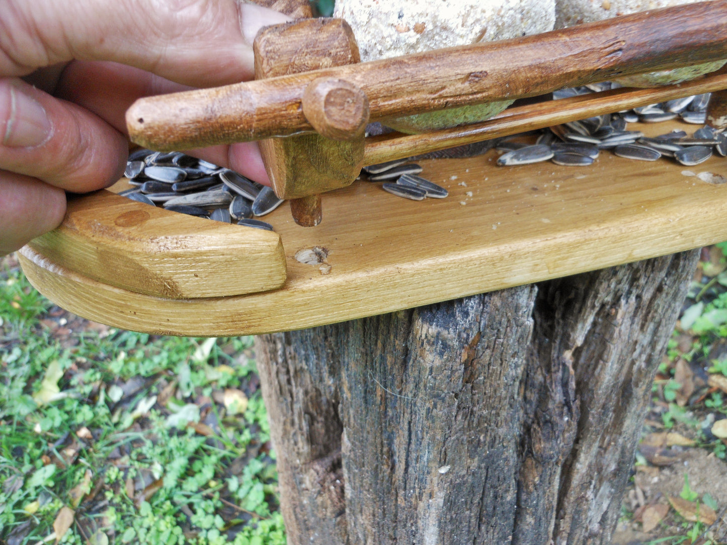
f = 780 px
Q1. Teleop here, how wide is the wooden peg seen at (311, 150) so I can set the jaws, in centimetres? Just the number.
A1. 2.0

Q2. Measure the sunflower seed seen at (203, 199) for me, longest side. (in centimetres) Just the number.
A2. 1.6

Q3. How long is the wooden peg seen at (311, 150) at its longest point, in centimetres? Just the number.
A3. 3.8

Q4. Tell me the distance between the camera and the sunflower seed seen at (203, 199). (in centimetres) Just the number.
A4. 19.0

